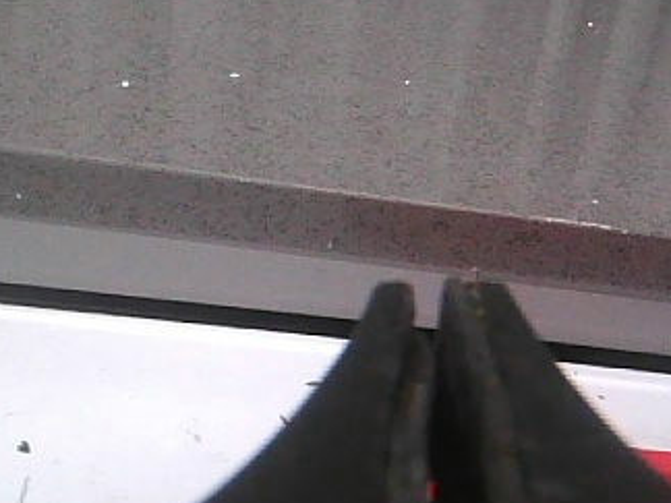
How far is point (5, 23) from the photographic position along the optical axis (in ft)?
2.397

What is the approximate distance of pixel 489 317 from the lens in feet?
0.359

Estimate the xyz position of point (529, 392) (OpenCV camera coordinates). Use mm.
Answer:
(18, 13, 93)

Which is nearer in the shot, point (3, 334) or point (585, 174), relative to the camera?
point (3, 334)

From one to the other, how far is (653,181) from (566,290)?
106 millimetres

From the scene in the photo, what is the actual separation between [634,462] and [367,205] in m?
0.492

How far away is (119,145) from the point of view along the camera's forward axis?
582mm

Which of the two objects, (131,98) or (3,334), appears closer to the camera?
(3,334)

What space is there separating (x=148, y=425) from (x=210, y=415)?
31 millimetres

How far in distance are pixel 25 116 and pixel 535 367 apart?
1.783 ft

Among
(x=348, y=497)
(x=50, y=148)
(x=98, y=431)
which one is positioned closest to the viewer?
(x=348, y=497)

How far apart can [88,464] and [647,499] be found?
1.499ft

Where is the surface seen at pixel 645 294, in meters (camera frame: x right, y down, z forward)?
(0.183, 0.027, 0.596)

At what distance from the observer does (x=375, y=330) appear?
0.110m

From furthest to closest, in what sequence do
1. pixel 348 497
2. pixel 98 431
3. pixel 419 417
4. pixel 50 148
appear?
pixel 50 148 > pixel 98 431 > pixel 419 417 > pixel 348 497

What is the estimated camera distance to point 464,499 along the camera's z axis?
97mm

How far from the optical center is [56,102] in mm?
625

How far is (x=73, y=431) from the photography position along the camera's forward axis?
1.715 ft

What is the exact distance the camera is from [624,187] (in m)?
0.627

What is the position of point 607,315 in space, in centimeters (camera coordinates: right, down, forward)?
(16.5, 3.9, 61.1)

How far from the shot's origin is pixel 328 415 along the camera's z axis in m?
0.091

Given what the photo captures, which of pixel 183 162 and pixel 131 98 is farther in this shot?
pixel 131 98

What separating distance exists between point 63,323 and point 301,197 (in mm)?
150
